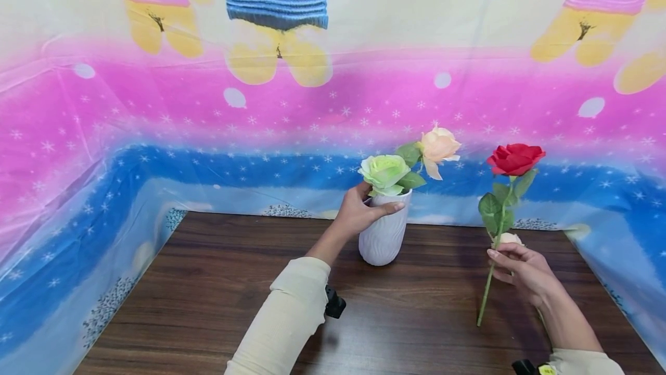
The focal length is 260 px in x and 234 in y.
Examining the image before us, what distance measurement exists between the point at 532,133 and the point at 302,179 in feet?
1.578

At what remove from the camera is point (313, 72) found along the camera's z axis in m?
0.422

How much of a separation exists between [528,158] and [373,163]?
24.0cm

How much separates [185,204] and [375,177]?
549 millimetres

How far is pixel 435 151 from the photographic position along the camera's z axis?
41.5 centimetres

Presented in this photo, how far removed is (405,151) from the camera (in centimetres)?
42.8

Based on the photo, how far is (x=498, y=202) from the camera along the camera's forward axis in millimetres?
474

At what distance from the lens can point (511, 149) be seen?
415 millimetres

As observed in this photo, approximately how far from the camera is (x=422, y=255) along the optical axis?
62.5 centimetres

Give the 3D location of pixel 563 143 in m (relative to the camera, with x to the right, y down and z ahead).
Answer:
(0.445, -0.100, 0.513)

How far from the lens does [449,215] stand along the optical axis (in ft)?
2.190

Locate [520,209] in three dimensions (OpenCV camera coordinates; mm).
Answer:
(450, 55, 643)

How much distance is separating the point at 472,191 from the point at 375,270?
307mm

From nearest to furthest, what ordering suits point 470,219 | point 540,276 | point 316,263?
point 316,263
point 540,276
point 470,219

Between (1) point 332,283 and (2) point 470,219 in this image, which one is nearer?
(1) point 332,283

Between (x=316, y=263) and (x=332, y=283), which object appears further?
(x=332, y=283)

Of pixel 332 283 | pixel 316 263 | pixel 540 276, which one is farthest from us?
pixel 332 283

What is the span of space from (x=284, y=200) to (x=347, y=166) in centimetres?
19.9

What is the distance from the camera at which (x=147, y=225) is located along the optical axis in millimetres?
611

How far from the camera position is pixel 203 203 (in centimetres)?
68.3

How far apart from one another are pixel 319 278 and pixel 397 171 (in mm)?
209

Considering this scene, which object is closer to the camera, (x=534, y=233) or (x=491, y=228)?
(x=491, y=228)

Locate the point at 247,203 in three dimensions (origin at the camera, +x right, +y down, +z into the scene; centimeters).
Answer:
(-23.1, 4.1, 67.0)
